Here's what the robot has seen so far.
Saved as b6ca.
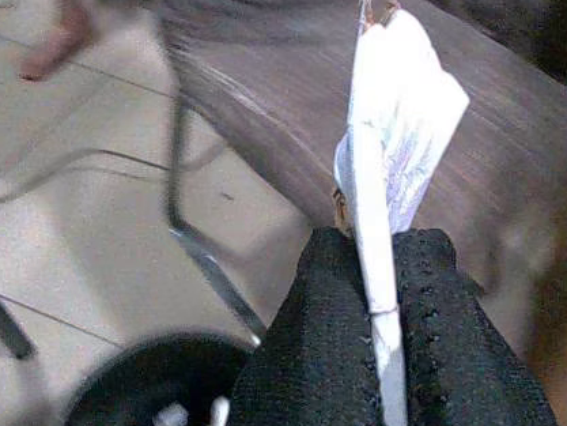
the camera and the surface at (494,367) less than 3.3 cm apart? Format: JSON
{"answer": false}
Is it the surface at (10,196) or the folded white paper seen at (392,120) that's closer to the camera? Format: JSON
{"answer": "folded white paper seen at (392,120)"}
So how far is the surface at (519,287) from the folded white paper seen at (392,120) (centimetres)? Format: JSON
{"answer_cm": 96.6}
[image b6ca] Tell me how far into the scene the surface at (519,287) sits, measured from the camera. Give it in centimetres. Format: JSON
{"answer_cm": 96.1}
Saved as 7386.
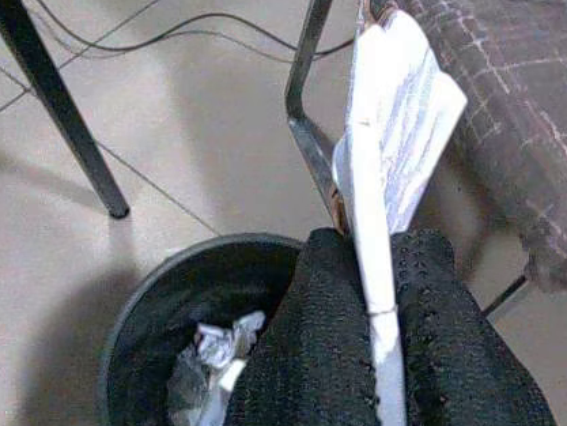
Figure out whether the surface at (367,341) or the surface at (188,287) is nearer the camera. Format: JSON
{"answer": "surface at (367,341)"}
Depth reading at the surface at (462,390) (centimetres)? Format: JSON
{"answer_cm": 6.0}
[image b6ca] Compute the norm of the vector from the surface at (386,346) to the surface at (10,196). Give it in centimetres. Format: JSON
{"answer_cm": 105.2}
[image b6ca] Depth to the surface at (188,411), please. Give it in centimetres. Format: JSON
{"answer_cm": 69.4}
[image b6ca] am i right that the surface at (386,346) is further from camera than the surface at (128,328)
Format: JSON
{"answer": false}
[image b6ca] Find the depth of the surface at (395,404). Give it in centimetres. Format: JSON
{"answer_cm": 6.5}
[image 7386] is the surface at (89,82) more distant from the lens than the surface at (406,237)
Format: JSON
{"answer": true}
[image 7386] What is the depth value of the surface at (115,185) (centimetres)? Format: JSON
{"answer_cm": 73.8}
